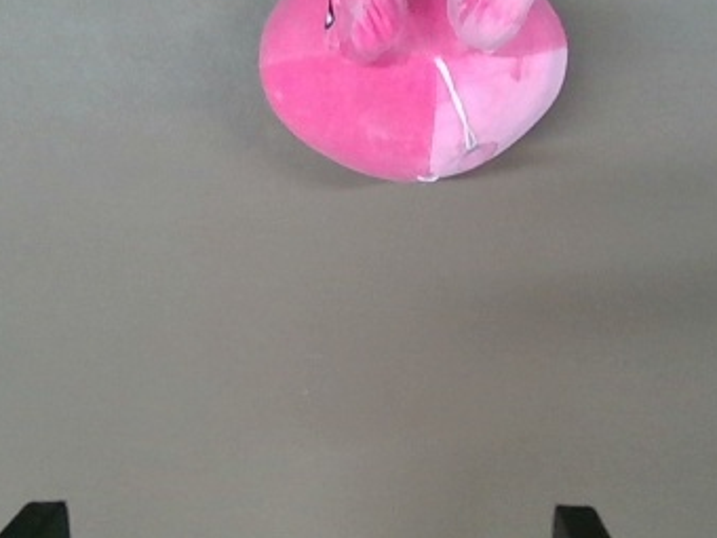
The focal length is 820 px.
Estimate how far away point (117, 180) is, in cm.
61.1
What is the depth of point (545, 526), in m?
0.65
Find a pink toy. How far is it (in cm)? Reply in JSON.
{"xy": [414, 55], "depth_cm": 44.7}
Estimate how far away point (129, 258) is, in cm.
62.2
